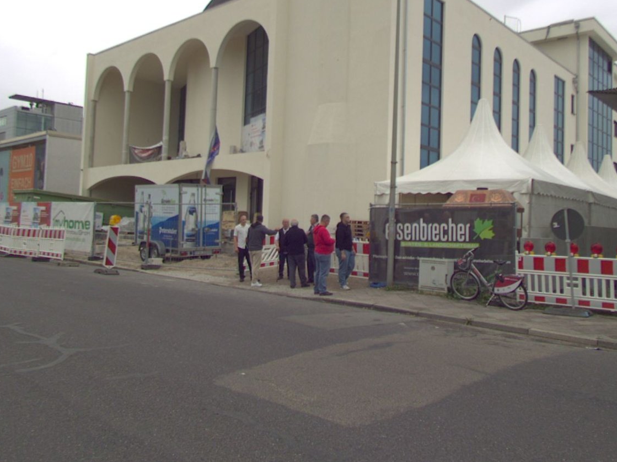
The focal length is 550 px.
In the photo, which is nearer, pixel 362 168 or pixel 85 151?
pixel 362 168

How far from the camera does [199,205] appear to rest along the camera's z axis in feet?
51.6

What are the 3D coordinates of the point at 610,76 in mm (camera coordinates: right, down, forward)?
(22825, -11351, 41003)

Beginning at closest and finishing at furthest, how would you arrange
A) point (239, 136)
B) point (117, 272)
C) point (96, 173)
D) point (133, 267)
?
point (117, 272) → point (133, 267) → point (239, 136) → point (96, 173)

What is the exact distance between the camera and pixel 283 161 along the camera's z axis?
23.8m

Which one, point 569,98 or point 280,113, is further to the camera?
point 569,98

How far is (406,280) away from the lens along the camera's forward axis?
12.8 metres

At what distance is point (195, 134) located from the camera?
1195 inches

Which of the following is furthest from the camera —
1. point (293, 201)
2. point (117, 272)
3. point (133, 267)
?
point (293, 201)

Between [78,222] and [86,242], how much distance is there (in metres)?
0.89

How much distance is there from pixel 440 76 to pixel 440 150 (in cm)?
308

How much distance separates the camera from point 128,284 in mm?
12202

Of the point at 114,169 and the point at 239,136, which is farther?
the point at 114,169

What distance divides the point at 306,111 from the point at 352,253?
36.8 ft

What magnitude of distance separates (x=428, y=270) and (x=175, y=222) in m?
9.09

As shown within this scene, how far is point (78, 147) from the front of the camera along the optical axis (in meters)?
40.3

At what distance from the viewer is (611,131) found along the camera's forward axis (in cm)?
4087

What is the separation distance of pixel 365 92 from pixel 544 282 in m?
10.0

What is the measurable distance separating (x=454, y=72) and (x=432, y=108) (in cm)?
250

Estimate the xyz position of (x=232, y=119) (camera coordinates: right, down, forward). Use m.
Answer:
(-3.99, -5.68, 28.38)

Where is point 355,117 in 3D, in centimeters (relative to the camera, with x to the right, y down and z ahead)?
(182, -432, 2118)

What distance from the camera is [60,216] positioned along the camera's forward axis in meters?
21.0

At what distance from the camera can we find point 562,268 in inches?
415
